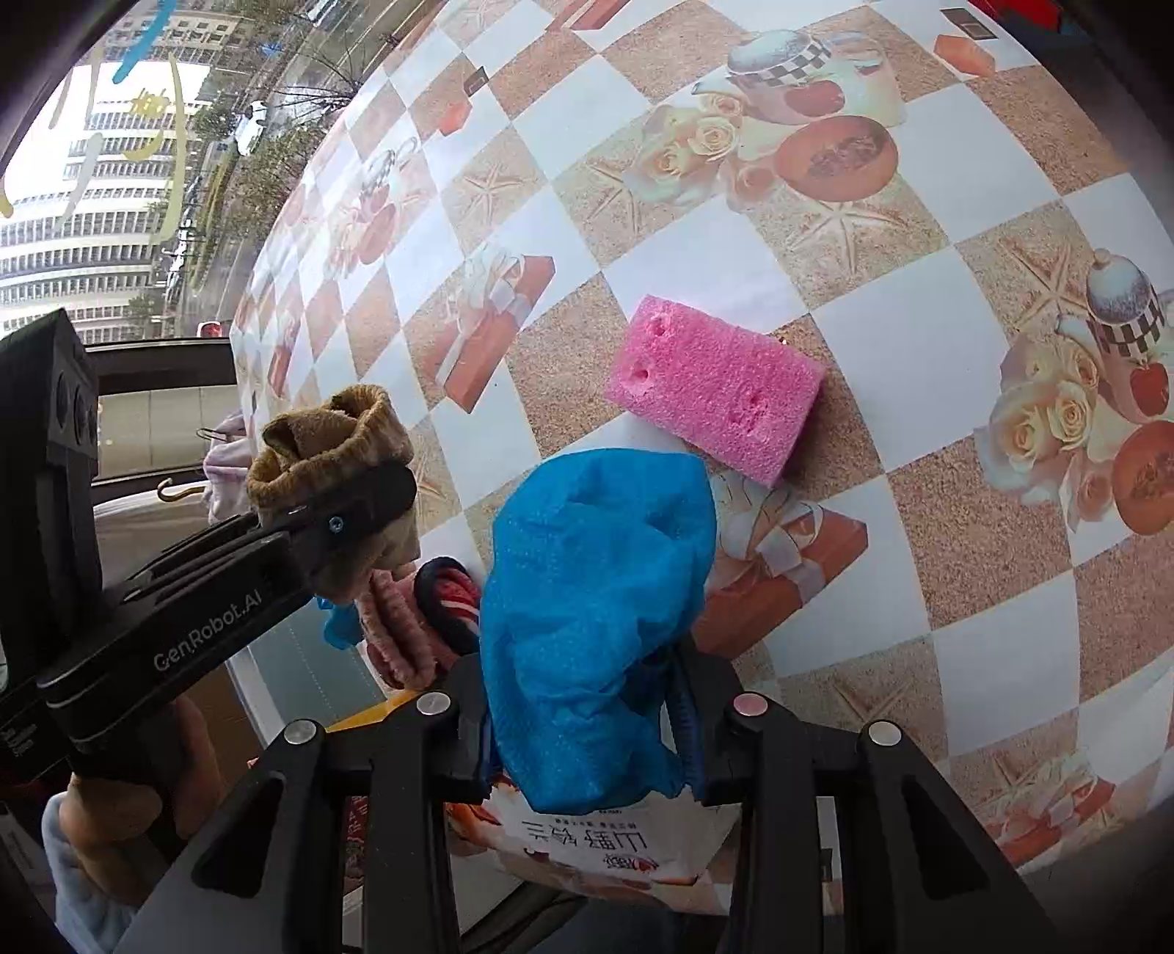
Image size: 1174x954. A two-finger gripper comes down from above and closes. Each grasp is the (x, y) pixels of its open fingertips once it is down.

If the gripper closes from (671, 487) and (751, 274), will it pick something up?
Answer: Yes

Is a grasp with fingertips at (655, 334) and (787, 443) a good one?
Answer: No

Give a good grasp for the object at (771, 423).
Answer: [[682, 462], [754, 304]]

